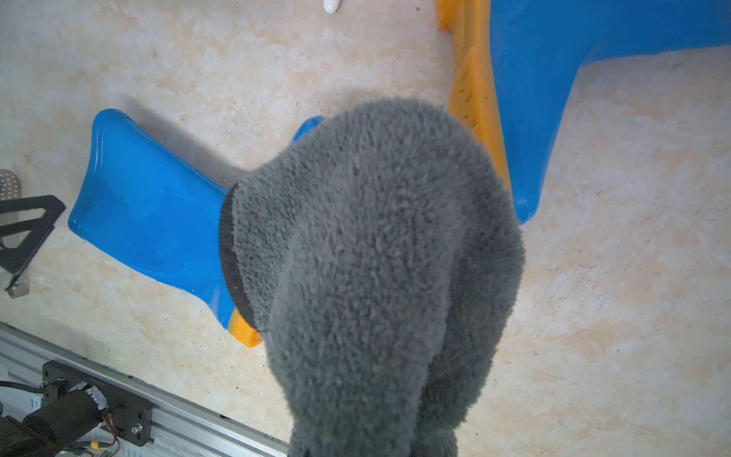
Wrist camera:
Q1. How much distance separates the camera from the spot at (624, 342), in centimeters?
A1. The depth is 24.5 cm.

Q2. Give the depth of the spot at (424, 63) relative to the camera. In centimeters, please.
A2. Estimated at 24.5 cm.

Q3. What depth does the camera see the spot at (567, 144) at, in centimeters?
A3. About 23.1 cm.

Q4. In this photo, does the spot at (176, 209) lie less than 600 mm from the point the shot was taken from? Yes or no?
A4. Yes

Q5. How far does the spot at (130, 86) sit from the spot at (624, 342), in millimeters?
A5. About 606 mm apart.

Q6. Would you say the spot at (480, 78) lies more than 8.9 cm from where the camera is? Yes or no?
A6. Yes

